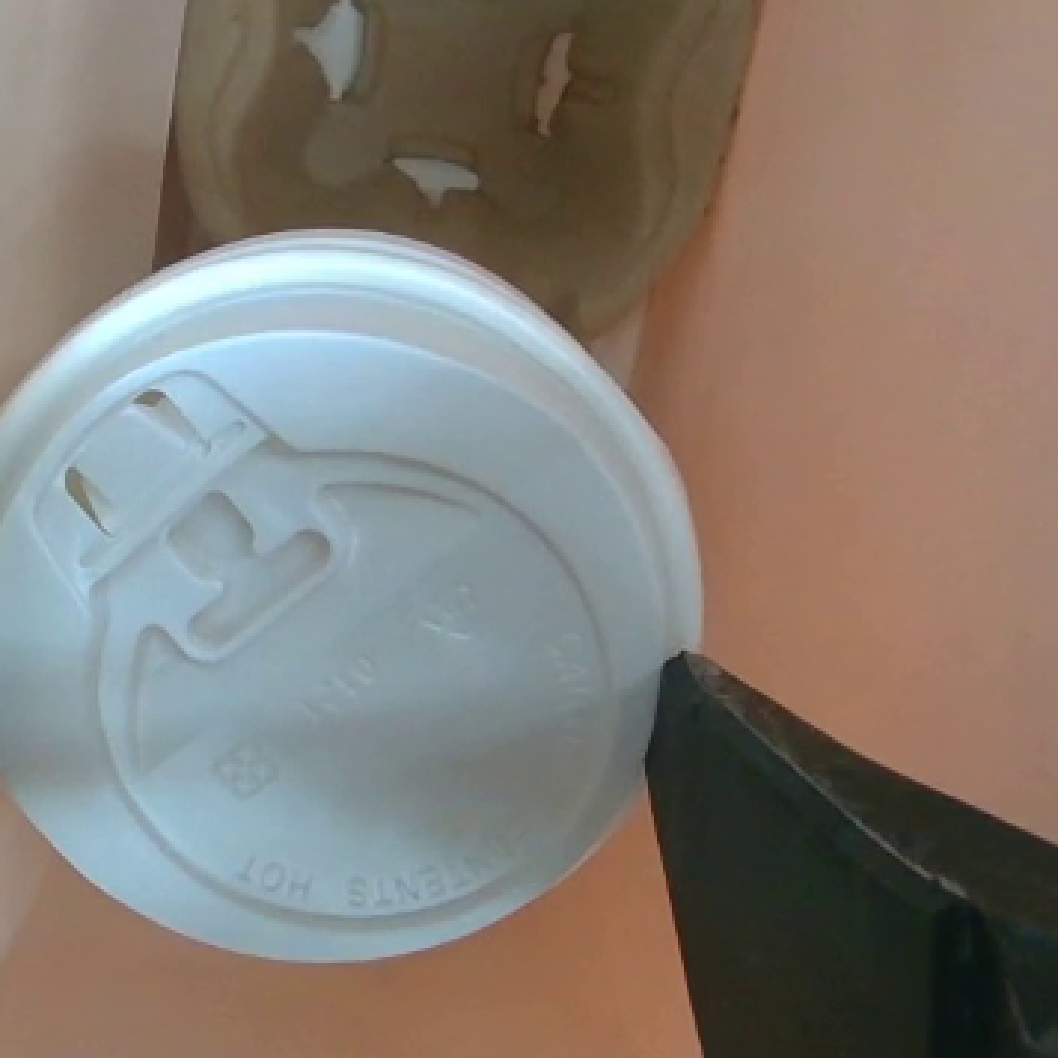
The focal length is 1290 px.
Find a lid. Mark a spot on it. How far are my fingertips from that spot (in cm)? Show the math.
Where the fingertips would meet: pixel (317, 671), depth ≈ 14.9 cm
Lid: pixel (328, 566), depth ≈ 13.3 cm
Forward = object depth - fingertip depth = 13.3 - 14.9 = -1.6 cm
Right of the fingertips ≈ 0.1 cm
Down from the fingertips ≈ -1.3 cm
Total distance = √(forward² + right² + down²) = √((-1.6)² + 0.1² + (-1.3)²) = 2.1 cm
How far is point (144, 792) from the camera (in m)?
0.139
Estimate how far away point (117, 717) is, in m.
0.137
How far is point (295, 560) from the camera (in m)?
0.133
